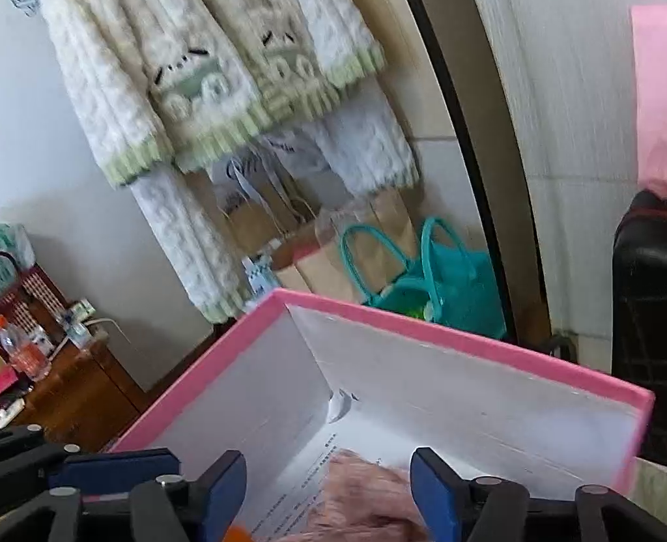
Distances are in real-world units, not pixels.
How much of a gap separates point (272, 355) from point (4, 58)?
1.279m

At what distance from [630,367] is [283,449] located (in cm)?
60.4

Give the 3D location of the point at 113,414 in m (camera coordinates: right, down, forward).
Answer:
(-0.493, 0.307, 0.969)

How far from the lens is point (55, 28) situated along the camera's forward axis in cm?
63.1

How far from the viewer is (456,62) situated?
3.033 ft

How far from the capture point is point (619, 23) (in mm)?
553

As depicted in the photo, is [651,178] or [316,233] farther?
[316,233]

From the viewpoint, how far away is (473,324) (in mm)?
899

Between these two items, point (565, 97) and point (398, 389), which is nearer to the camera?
point (398, 389)

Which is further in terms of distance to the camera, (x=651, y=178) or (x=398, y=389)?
(x=651, y=178)

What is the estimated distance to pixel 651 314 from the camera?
571mm

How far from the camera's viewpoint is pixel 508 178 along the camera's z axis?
1084mm

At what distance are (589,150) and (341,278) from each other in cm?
54.5

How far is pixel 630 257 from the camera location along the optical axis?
56.6cm

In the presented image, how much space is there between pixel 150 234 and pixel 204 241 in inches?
23.37

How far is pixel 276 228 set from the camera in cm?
141.1

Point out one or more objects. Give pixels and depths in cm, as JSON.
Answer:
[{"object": "box", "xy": [449, 340], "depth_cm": 19.8}]

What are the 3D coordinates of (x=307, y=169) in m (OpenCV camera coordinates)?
(-0.069, -0.280, 1.317)
